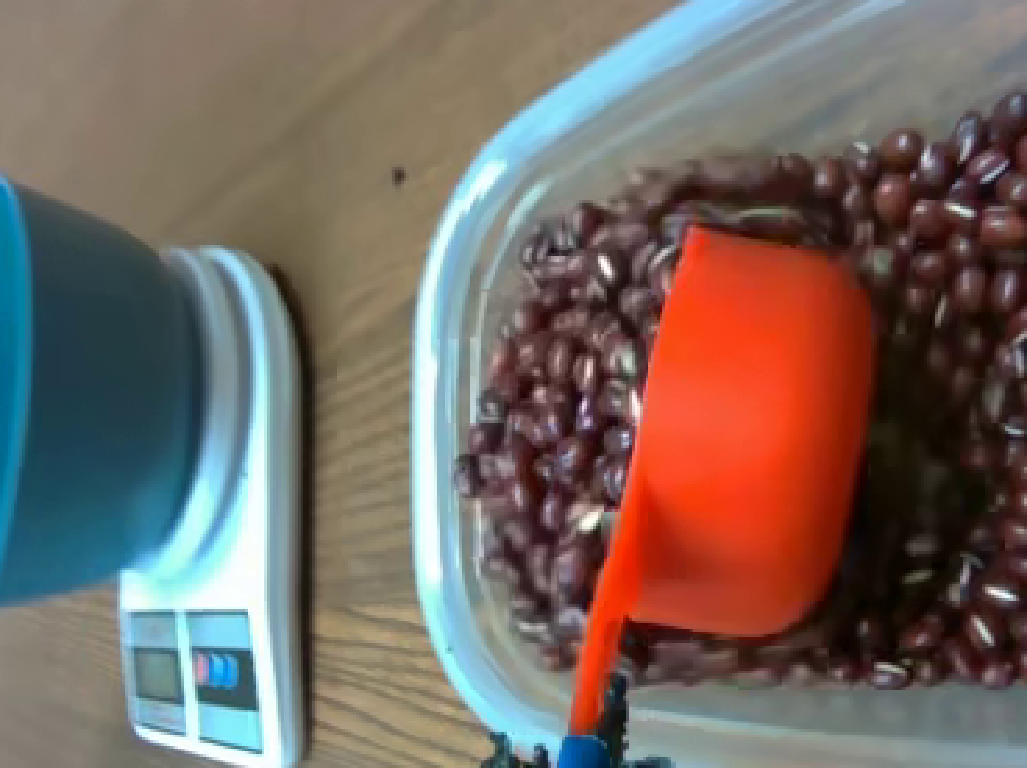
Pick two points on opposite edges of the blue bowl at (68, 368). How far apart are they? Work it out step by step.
True span ≈ 14.0 cm
Edge pixels: (43, 596), (91, 215)
Apparent span = √((91 − 43)² + (596 − 215)²) = 384 px
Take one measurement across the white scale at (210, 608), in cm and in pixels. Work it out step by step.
True span ≈ 21.1 cm
Edge pixels: (208, 248), (213, 757)
Apparent span = √((213 − 208)² + (757 − 248)²) = 509 px
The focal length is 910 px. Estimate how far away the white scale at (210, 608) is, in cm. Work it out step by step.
Depth = focal length × true span / apparent span = 910 × 21.1 / 509 = 37.7 cm
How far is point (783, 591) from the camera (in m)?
0.126
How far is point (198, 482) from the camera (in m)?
0.344
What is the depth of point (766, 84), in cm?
14.2
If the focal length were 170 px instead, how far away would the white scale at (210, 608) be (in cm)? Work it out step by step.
Depth = focal length × true span / apparent span = 170 × 21.1 / 509 = 7.0 cm
